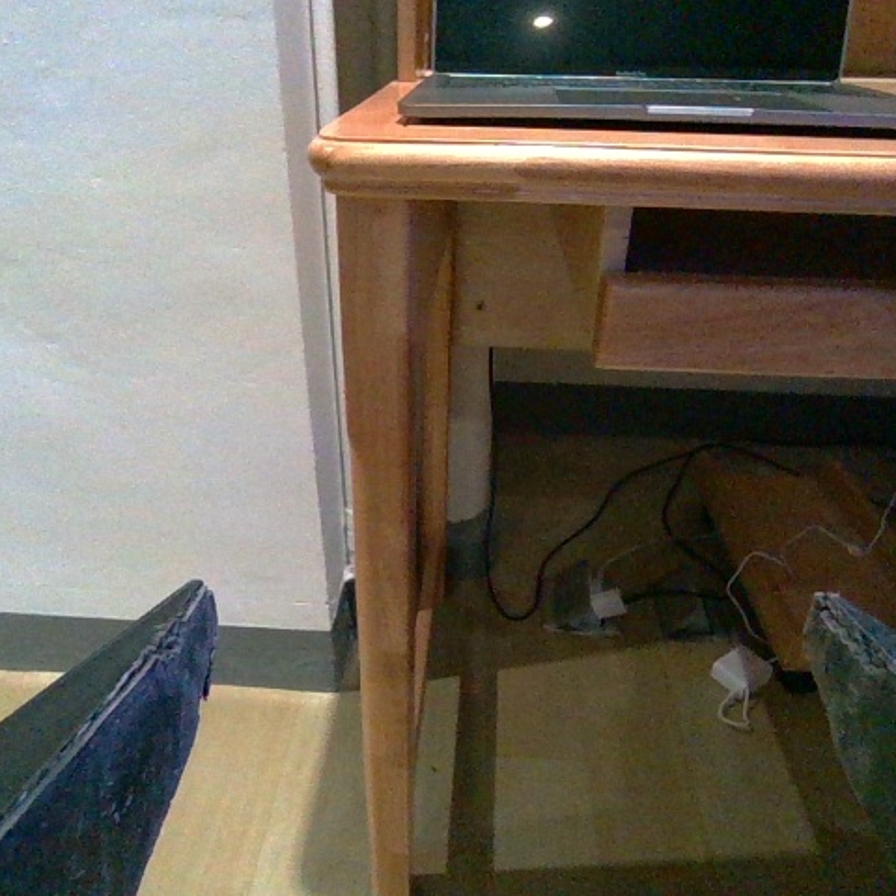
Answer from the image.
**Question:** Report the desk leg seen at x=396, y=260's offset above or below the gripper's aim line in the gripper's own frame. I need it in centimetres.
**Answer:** 3.2 cm down.

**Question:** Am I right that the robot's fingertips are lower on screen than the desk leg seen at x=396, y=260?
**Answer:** Yes.

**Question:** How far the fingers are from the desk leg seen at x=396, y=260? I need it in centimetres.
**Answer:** ~30.0 cm.

